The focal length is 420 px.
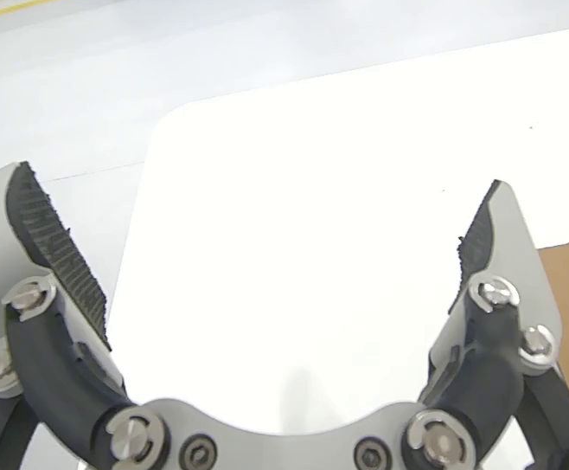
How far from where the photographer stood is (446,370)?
0.089 metres

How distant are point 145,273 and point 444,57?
384 mm

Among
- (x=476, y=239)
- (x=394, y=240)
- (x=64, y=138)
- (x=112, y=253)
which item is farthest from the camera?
(x=64, y=138)

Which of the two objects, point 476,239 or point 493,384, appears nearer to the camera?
point 493,384

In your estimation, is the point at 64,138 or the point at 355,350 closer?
the point at 355,350

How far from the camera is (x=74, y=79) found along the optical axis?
182.0 cm

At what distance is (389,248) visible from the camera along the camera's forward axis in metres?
0.328

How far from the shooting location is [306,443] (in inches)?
2.50

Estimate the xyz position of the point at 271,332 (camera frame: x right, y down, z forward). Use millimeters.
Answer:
(-10, 69, 309)

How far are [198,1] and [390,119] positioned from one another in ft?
6.553

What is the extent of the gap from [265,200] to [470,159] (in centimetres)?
18.6

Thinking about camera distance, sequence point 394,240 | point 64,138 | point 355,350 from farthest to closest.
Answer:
point 64,138 > point 394,240 > point 355,350

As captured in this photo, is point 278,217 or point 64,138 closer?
point 278,217

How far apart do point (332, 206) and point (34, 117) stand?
72.19 inches

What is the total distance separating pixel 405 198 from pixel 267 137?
0.154 metres

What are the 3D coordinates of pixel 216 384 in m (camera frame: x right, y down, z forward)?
(-0.046, 0.100, 0.296)

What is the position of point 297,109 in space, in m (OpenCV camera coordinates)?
(0.015, -0.135, 0.435)

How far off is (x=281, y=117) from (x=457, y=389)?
39.0cm

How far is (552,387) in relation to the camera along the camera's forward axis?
8.8 cm

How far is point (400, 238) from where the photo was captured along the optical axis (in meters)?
0.331

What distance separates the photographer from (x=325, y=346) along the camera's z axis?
29.7cm

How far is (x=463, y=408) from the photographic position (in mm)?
73

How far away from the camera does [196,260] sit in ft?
1.157
